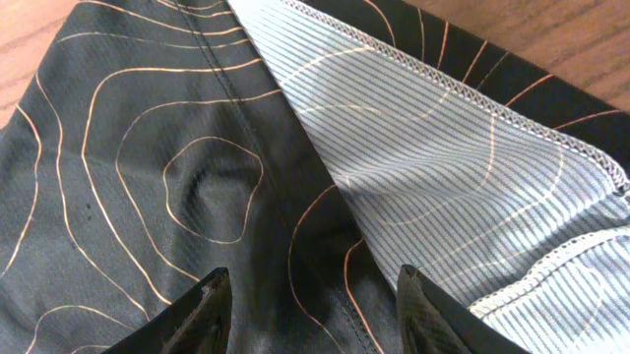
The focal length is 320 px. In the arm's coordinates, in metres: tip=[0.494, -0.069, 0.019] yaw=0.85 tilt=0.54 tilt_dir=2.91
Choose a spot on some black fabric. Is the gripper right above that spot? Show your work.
Black fabric: pixel (552, 102)
Going straight down, the gripper lands at: (330, 271)
Gap right in the picture ~ 0.073 m
Gap up in the picture ~ 0.059 m
Picture right, in the arm's axes = (cos(yaw), sin(yaw)) = (cos(0.85), sin(0.85)) = (0.660, 0.751)
Picture up, in the arm's axes = (-sin(yaw), cos(yaw)) = (-0.751, 0.660)
Move = gap right * picture right + gap up * picture up = 0.073 * (0.660, 0.751) + 0.059 * (-0.751, 0.660) = (0.004, 0.094) m
Goal = tip + move = (0.494, -0.069) + (0.004, 0.094) = (0.498, 0.025) m
Length of the move = sqrt(0.004**2 + 0.094**2) = 0.094 m
Lined up (within 0.02 m)? 0.094 >= 0.02, so no
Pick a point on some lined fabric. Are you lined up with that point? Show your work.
Lined fabric: pixel (471, 192)
Going straight down, the gripper lands at: (330, 271)
Gap right in the picture ~ 0.048 m
Gap up in the picture ~ 0.030 m
Picture right, in the arm's axes = (cos(yaw), sin(yaw)) = (cos(0.85), sin(0.85)) = (0.660, 0.751)
Picture up, in the arm's axes = (-sin(yaw), cos(yaw)) = (-0.751, 0.660)
Move = gap right * picture right + gap up * picture up = 0.048 * (0.660, 0.751) + 0.030 * (-0.751, 0.660) = (0.009, 0.056) m
Goal = tip + move = (0.494, -0.069) + (0.009, 0.056) = (0.503, -0.013) m
Length of the move = sqrt(0.009**2 + 0.056**2) = 0.057 m
Lined up (within 0.02 m)? 0.057 >= 0.02, so no
